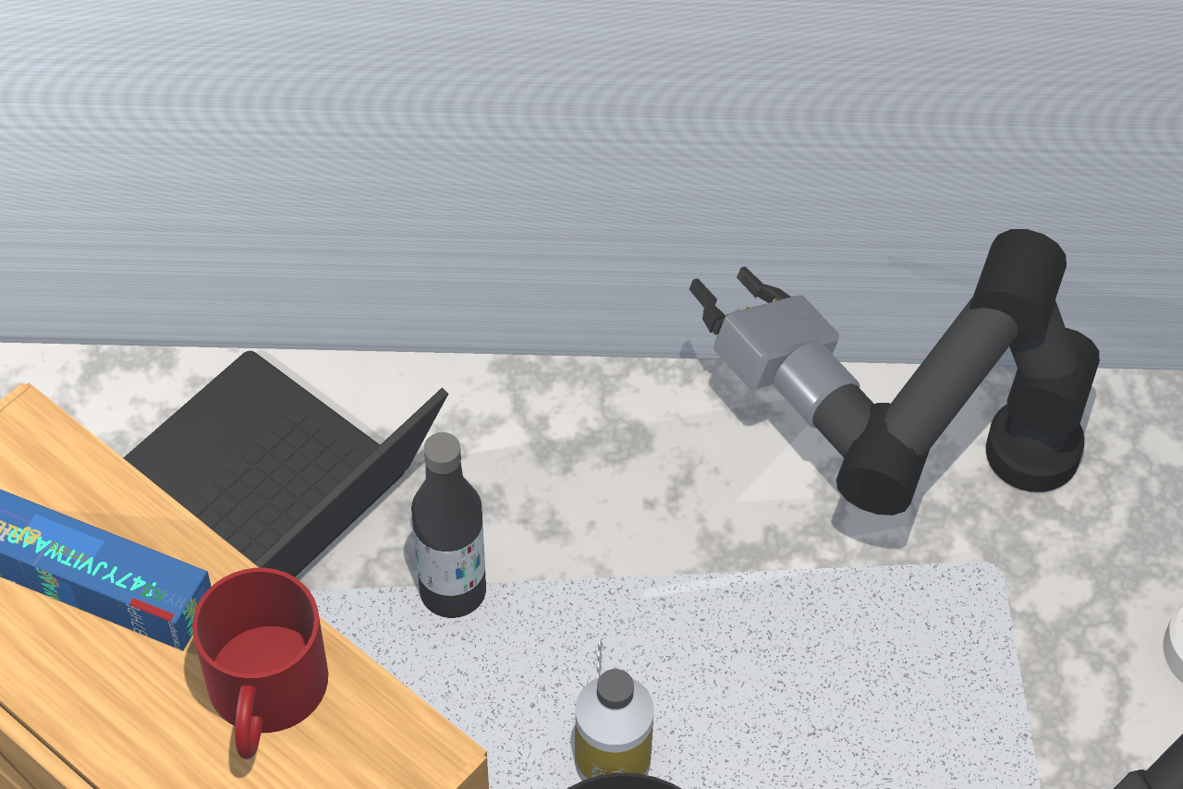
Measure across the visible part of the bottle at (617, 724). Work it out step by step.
True span ≈ 6.4 cm
Edges: (575, 724), (652, 724)
Span in pixels = 652 - 575 = 77 px
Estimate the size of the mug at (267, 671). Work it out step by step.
True span ≈ 10.8 cm
Edges: (241, 570), (283, 729)
Span in pixels = √((283 - 241)² + (729 - 570)²) = 164 px
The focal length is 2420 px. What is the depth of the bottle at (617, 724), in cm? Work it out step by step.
Depth = focal length · true span / span in pixels = 2420 · 6.4 / 77 = 201.1 cm
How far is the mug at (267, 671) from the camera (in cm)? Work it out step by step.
Depth = focal length · true span / span in pixels = 2420 · 10.8 / 164 = 159.4 cm
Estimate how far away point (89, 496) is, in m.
1.696
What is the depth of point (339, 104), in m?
2.161
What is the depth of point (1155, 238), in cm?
229.2
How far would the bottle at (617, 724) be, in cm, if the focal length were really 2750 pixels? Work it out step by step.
Depth = focal length · true span / span in pixels = 2750 · 6.4 / 77 = 228.6 cm
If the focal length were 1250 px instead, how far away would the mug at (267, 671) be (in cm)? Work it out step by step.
Depth = focal length · true span / span in pixels = 1250 · 10.8 / 164 = 82.3 cm
